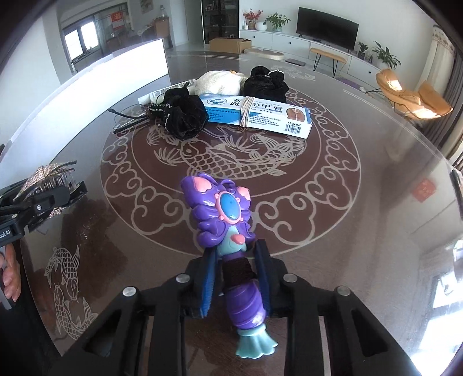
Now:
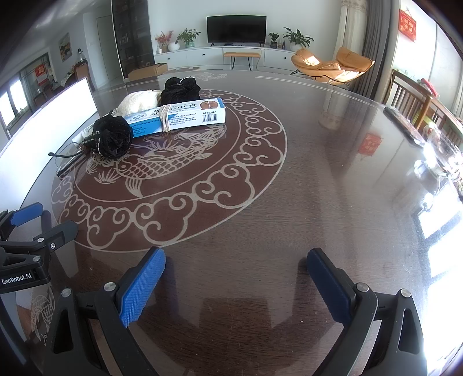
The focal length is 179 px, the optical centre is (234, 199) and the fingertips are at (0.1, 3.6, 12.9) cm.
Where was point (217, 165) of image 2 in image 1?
[287, 188]
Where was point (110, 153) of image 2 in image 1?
[177, 133]
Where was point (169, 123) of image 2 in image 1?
[249, 119]
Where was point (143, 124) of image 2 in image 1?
[221, 111]
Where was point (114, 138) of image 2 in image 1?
[186, 122]
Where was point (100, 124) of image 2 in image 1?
[173, 97]
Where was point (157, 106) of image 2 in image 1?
[239, 95]
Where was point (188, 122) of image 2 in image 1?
[269, 126]
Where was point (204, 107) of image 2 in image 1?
[290, 116]
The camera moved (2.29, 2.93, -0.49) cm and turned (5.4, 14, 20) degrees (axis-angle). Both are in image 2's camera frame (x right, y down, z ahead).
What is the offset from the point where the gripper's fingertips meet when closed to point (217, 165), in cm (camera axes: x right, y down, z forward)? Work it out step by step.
In image 1: (287, 188)
Lens distortion: small
Corrected for the turn = (287, 188) rotated by (-5.4, -14, -20) degrees = (239, 195)
Parallax in y = 195 - 165 = 30 px
Pixels from centre = 195 - 199 = -4 px
Depth = (focal length * move down - pixels from centre * move ahead) / parallax = (179 * 2.93 - (-4) * (-0.49)) / 30 = (524.47 - 1.96) / 30 = 522.51 / 30 = 17.4 cm
Right of the camera = (x - centre x) * depth / focal length = (217 - 234) * 17.4 / 179 = -1.7 cm
Down from the camera = (y - centre y) * depth / focal length = (165 - 199) * 17.4 / 179 = -3.3 cm
From the fingertips = (right, down, depth) - fingertips = (-1.7, -3.3, 17.4) - (0.1, 3.6, 12.9) = (-1.8, -6.9, 4.5) cm
Would the fingertips close on that exact spot? no
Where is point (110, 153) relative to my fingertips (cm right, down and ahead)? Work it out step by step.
In image 1: (177, 133)
Lens distortion: too large to triangulate
Depth ~ 16.0 cm
Right of the camera ~ -13.9 cm
Down from the camera ~ -5.1 cm
From the fingertips = (right, down, depth) - fingertips = (-13.9, -5.1, 16.0) - (0.1, 3.6, 12.9) = (-14.0, -8.7, 3.1) cm
Would the fingertips close on that exact spot? no
